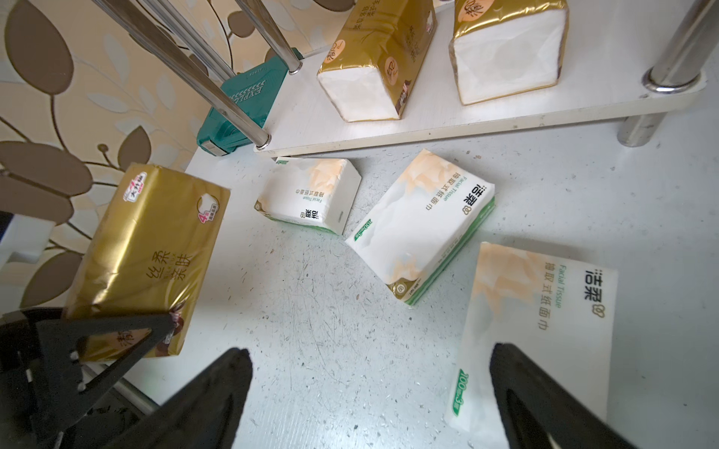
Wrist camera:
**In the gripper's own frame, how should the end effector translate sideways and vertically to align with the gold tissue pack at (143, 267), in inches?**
7.4 inches left; 1.6 inches down

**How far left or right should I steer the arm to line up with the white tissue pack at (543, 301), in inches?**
5.1 inches right

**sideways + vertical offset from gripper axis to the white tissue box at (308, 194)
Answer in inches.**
3.0 inches left; 1.3 inches down

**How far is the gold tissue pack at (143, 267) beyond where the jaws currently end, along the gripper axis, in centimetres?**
10.9 centimetres

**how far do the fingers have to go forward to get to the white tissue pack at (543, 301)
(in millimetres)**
78 millimetres

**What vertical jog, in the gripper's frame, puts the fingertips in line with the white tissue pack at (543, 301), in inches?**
1.7 inches down

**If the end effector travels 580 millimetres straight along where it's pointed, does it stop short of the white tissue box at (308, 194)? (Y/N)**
N

